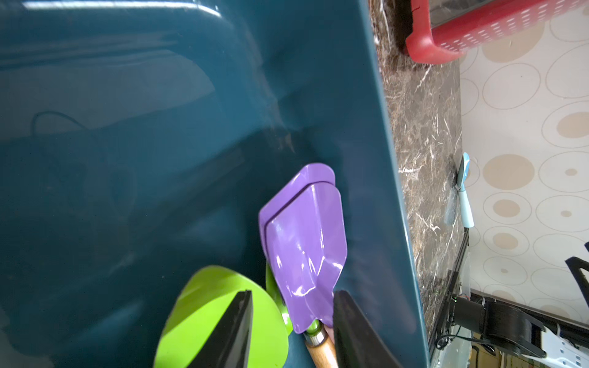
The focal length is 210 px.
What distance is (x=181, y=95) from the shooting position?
103 millimetres

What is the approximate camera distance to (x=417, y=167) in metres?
0.35

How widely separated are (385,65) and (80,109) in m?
0.29

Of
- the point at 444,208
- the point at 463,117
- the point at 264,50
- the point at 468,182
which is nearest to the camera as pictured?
the point at 264,50

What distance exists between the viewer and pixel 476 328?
1.555 feet

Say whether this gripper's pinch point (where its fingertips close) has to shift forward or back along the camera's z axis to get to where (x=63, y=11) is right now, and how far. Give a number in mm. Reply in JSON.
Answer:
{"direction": "back", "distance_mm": 19}

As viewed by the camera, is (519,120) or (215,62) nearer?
(215,62)

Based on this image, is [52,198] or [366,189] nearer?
[52,198]

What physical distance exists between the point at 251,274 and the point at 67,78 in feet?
0.41

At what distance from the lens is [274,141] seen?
14.3 centimetres

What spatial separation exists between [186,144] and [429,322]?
567mm

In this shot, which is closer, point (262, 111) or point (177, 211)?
point (177, 211)

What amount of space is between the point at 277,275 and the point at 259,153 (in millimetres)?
71

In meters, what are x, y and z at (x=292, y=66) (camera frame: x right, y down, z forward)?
(0.000, -0.063, 0.119)

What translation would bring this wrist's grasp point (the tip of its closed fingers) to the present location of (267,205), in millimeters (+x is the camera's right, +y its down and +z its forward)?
(-13, -40, 12)

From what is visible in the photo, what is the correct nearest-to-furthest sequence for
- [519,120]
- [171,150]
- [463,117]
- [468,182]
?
[171,150], [519,120], [463,117], [468,182]

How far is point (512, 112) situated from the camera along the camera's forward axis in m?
0.56

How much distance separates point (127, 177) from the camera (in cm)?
9.1

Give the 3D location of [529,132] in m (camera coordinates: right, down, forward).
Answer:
(0.634, -0.130, 0.550)

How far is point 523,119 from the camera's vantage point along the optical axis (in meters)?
0.55

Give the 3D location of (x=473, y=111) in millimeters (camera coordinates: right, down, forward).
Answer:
(538, -201, 609)

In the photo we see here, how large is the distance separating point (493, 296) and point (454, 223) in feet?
1.48

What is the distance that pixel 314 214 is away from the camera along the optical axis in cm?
13.2

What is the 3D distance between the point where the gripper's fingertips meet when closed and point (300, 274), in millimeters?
29

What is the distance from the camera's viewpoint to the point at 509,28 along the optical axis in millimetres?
262

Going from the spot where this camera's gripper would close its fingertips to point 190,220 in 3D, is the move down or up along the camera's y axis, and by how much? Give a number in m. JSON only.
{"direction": "up", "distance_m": 0.032}

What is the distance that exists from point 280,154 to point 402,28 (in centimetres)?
28.6
